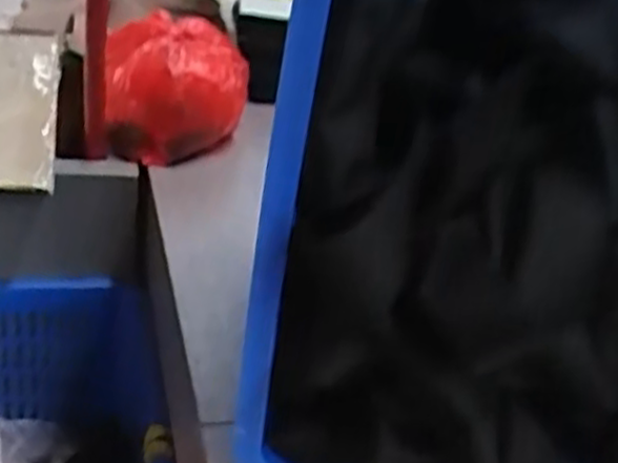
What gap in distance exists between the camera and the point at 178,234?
79.7cm

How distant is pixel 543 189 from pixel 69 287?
634 millimetres

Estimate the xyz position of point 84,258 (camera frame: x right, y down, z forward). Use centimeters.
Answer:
(-24.3, 3.0, 88.6)

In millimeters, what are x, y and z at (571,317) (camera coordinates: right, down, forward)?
(109, 36, 353)

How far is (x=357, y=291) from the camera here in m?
0.404

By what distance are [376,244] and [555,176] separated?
3.64 inches

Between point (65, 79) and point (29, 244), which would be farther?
point (65, 79)

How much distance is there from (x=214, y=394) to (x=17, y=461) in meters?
0.482

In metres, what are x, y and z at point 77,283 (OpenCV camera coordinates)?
(-0.256, 0.058, 0.903)

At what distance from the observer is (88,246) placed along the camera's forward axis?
2.886 ft

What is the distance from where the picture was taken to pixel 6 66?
1.024 m

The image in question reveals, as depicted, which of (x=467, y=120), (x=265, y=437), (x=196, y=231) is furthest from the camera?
(x=196, y=231)

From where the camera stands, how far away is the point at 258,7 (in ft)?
3.634

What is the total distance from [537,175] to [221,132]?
1.936 ft

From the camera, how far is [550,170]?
1.307 ft

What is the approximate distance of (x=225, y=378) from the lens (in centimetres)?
60.7

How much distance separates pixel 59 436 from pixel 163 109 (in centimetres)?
41.6

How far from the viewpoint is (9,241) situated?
0.860m

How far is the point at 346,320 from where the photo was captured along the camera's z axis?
426 millimetres

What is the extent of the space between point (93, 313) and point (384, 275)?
2.021 ft

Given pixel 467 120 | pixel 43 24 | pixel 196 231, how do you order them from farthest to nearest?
1. pixel 43 24
2. pixel 196 231
3. pixel 467 120

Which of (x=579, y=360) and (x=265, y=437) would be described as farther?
(x=265, y=437)

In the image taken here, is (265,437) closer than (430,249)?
No
